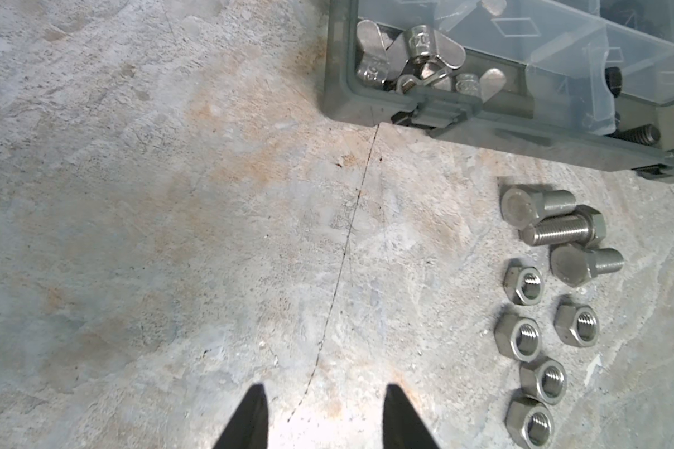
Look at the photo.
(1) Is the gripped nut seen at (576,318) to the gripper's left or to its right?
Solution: right
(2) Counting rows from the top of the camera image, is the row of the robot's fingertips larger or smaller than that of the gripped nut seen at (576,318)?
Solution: larger
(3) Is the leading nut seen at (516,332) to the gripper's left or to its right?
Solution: right
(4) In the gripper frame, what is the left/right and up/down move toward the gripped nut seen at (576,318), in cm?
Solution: 16.0 to the right, then 8.8 down
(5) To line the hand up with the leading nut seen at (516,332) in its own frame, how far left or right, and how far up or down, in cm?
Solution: 11.4 to the right, then 8.4 down
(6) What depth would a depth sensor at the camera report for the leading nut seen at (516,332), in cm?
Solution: 22.1
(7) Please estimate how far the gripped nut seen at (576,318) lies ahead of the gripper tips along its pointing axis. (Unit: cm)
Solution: 11.3
